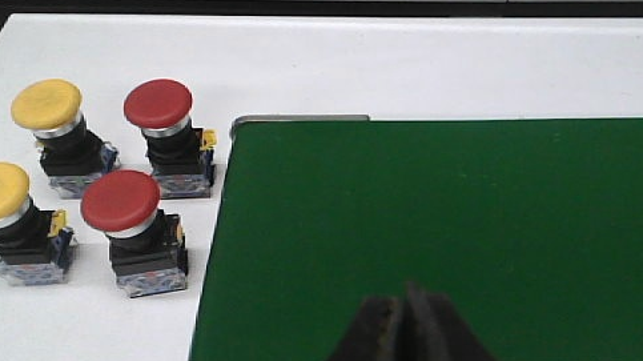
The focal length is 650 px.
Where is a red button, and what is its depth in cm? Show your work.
Position in the image: (160, 103)
Opposite edges: (124, 103), (191, 103)
Apparent size = 191 - 124 = 67 px
Actual size ≈ 3.7 cm
Depth = focal length × actual size / apparent size = 650 × 3.7 / 67 = 35.9 cm
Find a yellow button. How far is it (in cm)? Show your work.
Position in the image: (47, 104)
Opposite edges: (12, 104), (79, 104)
Apparent size = 79 - 12 = 67 px
Actual size ≈ 3.6 cm
Depth = focal length × actual size / apparent size = 650 × 3.6 / 67 = 34.9 cm
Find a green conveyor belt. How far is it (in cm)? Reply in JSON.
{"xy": [591, 243], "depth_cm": 32.2}
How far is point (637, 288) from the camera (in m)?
0.305
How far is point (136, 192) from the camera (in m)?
0.332
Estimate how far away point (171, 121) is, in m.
0.368
